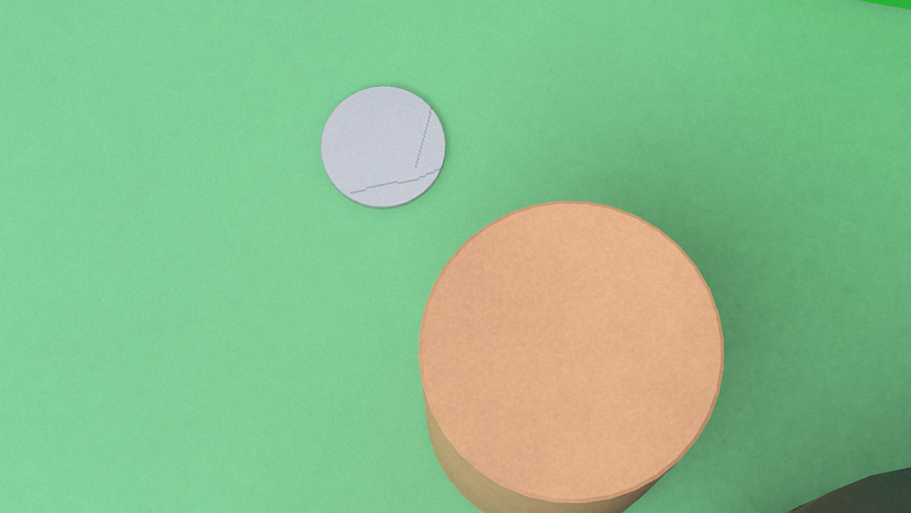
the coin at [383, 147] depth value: 16in
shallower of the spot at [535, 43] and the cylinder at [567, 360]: the cylinder at [567, 360]
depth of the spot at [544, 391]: 12in
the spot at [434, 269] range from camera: 15in
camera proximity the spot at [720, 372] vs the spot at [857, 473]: the spot at [720, 372]
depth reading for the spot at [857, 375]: 15in
